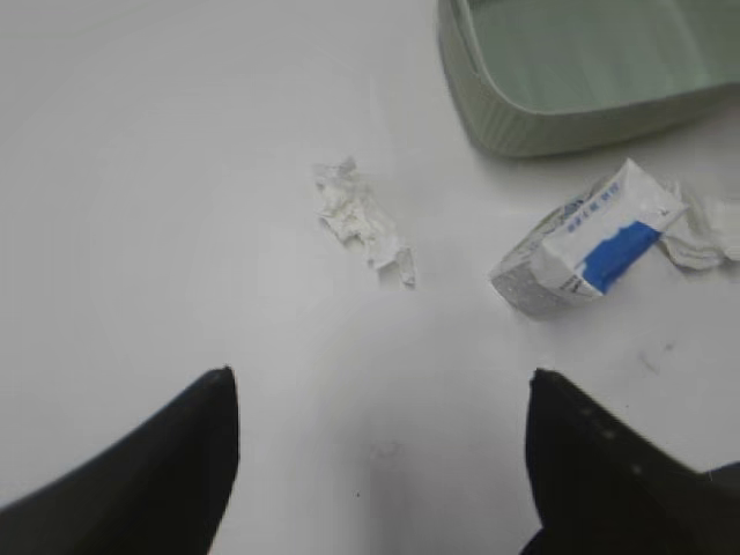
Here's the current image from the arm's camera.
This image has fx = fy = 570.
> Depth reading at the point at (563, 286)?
about 28.2 cm
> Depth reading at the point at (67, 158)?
about 38.4 cm
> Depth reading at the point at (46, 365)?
about 35.3 cm
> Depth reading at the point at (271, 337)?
about 36.0 cm
